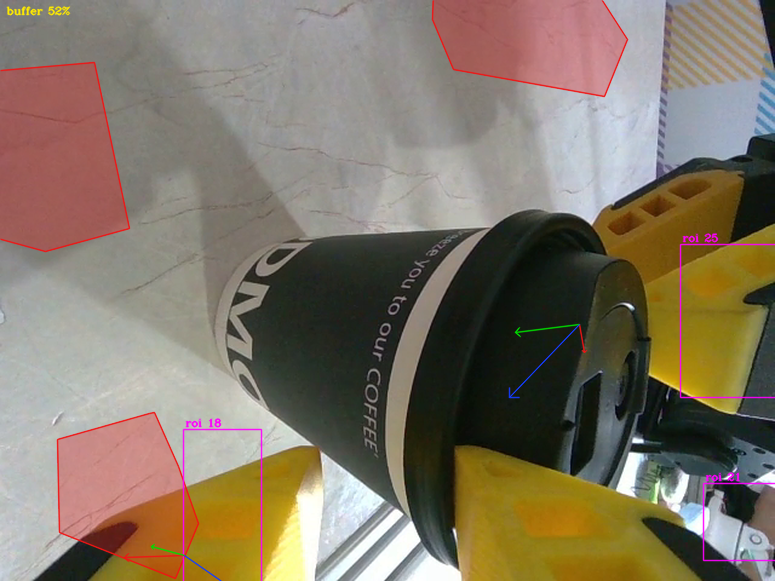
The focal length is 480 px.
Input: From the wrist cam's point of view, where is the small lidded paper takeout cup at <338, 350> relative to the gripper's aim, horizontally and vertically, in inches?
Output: left 0.4 inches and up 0.4 inches
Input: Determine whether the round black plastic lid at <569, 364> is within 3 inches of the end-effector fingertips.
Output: yes
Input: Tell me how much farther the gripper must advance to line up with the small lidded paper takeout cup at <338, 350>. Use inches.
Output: 1.0 inches
